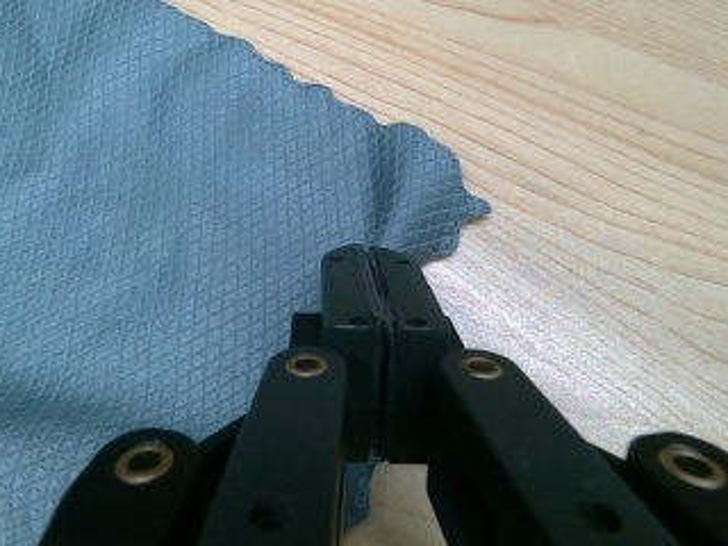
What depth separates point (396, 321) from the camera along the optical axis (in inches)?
3.11

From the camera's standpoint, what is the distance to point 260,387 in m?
0.065

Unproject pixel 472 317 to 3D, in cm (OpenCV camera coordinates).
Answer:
(2.4, 1.0, 11.5)

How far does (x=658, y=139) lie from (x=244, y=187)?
109 mm

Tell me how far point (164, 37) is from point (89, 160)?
43 millimetres

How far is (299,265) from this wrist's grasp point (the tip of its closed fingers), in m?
0.018

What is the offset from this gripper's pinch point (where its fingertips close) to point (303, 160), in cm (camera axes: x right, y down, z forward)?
(-1.5, -3.5, 1.3)

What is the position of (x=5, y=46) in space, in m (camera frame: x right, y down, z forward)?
(-0.102, -0.065, 0.132)

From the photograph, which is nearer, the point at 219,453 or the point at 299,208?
the point at 219,453

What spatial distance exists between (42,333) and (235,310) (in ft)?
0.144

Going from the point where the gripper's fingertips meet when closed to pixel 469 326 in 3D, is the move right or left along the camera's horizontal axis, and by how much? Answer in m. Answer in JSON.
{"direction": "right", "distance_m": 0.024}

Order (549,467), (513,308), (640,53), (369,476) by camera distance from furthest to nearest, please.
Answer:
(640,53) → (513,308) → (369,476) → (549,467)

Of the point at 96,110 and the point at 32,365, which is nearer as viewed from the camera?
the point at 32,365

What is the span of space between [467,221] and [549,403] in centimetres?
6.6

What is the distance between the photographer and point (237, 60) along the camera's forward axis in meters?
0.136

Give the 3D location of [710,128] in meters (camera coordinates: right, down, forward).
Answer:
(0.092, -0.039, 0.139)

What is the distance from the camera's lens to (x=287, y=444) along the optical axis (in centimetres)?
5.5

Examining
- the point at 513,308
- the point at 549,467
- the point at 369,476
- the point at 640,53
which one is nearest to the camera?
the point at 549,467

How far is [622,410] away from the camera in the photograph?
11.1 cm

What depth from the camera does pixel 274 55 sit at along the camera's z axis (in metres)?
0.137

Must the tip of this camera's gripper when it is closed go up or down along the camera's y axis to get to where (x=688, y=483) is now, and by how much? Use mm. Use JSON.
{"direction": "down", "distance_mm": 16}

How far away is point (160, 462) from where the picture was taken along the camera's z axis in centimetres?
5.8

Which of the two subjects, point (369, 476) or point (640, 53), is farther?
point (640, 53)

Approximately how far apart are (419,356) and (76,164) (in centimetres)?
10.2

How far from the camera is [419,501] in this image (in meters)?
0.099

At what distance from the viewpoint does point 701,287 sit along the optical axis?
0.122 meters

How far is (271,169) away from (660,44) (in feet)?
0.386
